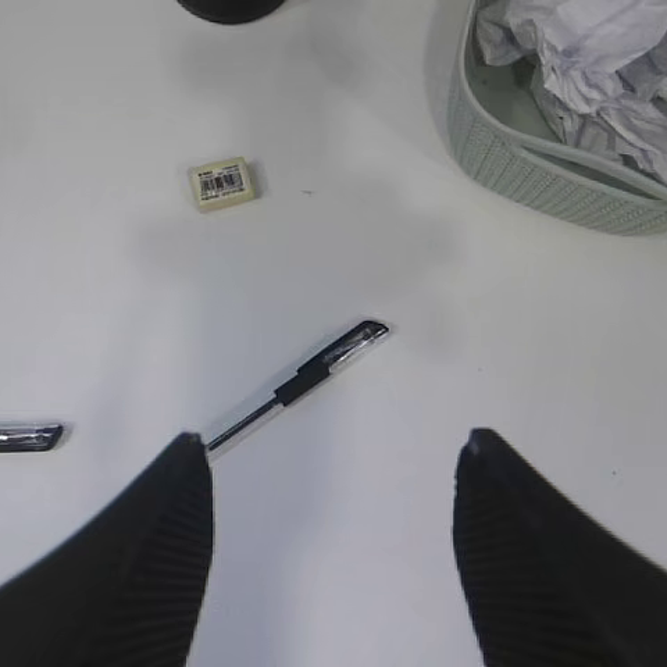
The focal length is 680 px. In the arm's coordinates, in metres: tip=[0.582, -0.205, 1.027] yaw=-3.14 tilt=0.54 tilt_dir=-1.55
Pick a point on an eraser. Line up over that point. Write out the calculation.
Eraser: pixel (220, 184)
Where the gripper would land: (327, 408)
Offset right in the image ≈ -0.058 m
Offset up in the image ≈ 0.121 m
Image right, in the arm's axes = (cos(yaw), sin(yaw)) = (cos(-3.14), sin(-3.14)) = (-1.000, -0.002)
Image up, in the arm's axes = (-sin(yaw), cos(yaw)) = (0.002, -1.000)
Move = offset right × image right + offset up × image up = -0.058 × (-1.000, -0.002) + 0.121 × (0.002, -1.000) = (0.058, -0.121) m
Target = tip + move = (0.582, -0.205) + (0.058, -0.121) = (0.640, -0.326) m
Length of the move = √(0.058² + (-0.121)²) = 0.134 m
Lined up before moving (within 0.02 m)? 0.134 ≥ 0.02, so no
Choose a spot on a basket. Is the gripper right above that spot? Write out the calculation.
Basket: pixel (505, 145)
Where the gripper would land: (327, 408)
Offset right in the image ≈ 0.079 m
Offset up in the image ≈ 0.117 m
Image right, in the arm's axes = (cos(yaw), sin(yaw)) = (cos(-3.14), sin(-3.14)) = (-1.000, -0.002)
Image up, in the arm's axes = (-sin(yaw), cos(yaw)) = (0.002, -1.000)
Move = offset right × image right + offset up × image up = 0.079 × (-1.000, -0.002) + 0.117 × (0.002, -1.000) = (-0.079, -0.117) m
Target = tip + move = (0.582, -0.205) + (-0.079, -0.117) = (0.503, -0.322) m
Length of the move = √((-0.079)² + (-0.117)²) = 0.141 m
Lined up (within 0.02 m)? 0.141 ≥ 0.02, so no
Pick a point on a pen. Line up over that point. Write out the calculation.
Pen: pixel (32, 437)
Where the gripper would land: (327, 408)
Offset right in the image ≈ -0.149 m
Offset up in the image ≈ -0.013 m
Image right, in the arm's axes = (cos(yaw), sin(yaw)) = (cos(-3.14), sin(-3.14)) = (-1.000, -0.002)
Image up, in the arm's axes = (-sin(yaw), cos(yaw)) = (0.002, -1.000)
Move = offset right × image right + offset up × image up = -0.149 × (-1.000, -0.002) + (-0.013) × (0.002, -1.000) = (0.149, 0.013) m
Target = tip + move = (0.582, -0.205) + (0.149, 0.013) = (0.731, -0.192) m
Length of the move = √(0.149² + 0.013²) = 0.150 m
Lined up before moving (within 0.02 m)? 0.150 ≥ 0.02, so no
